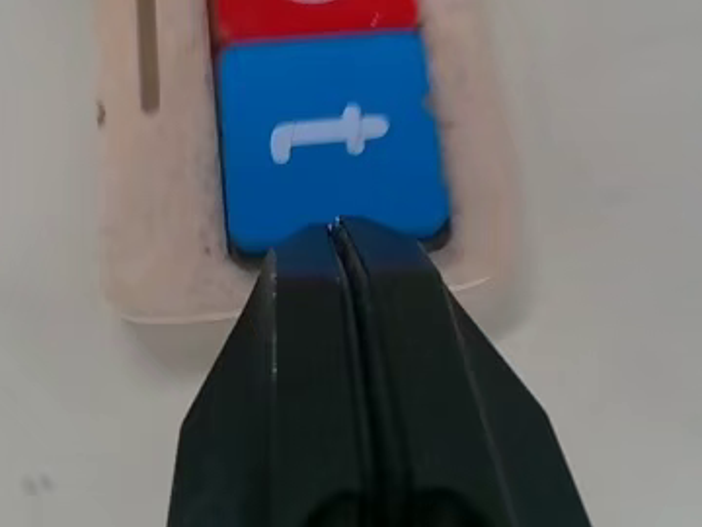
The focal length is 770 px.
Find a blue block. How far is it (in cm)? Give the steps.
Position in the image: (328, 123)
Opposite edges: (222, 150), (436, 132)
Size in the image = √((436 - 222)² + (150 - 132)²) = 215 px
Real size ≈ 3.0 cm
Depth = focal length × real size / size in the image = 770 × 3.0 / 215 = 10.7 cm
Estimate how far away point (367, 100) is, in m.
0.111
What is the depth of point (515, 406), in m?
0.067
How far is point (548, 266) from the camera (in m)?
0.121
